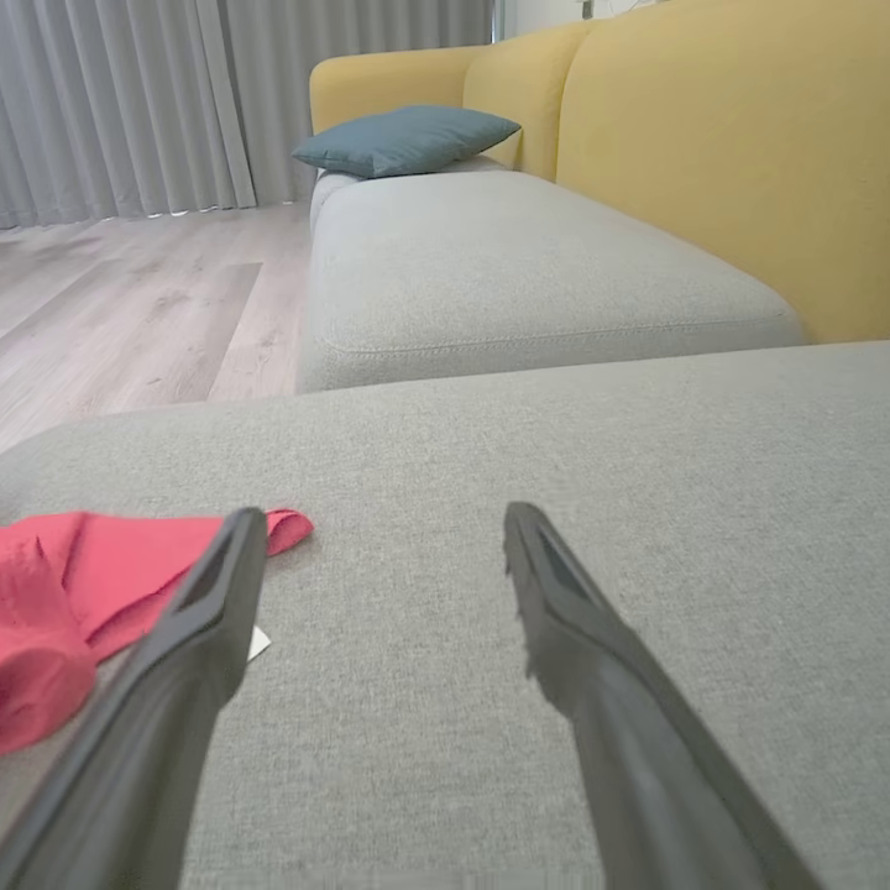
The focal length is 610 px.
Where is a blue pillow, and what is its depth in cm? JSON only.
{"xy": [412, 140], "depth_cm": 156.4}
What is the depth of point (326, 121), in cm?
257.9
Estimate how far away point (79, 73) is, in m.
3.106
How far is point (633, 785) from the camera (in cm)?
6.2
